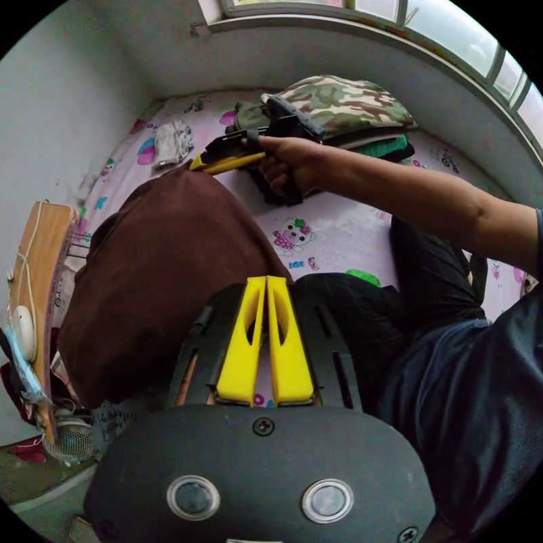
Query: From where this photo was taken, how far away is the surface at (109,262)? No need to be exact.
Result: 23 cm
Query: Relative to the surface at (138,195), how far back does the surface at (402,257) sit? No need to be exact.
Result: 35 cm
Query: From the surface at (364,228), how far is the surface at (138,195)? No need to be exact.
Result: 79 cm
Query: Please tell me whether the surface at (178,126) or the surface at (282,225) is farther from the camera.
Result: the surface at (178,126)
Query: What's the spatial distance between the surface at (178,126) and the surface at (265,214)? No need to be exact.
Result: 90 cm
Query: camera to the surface at (364,228) distance pls
No need to be exact.
Result: 75 cm
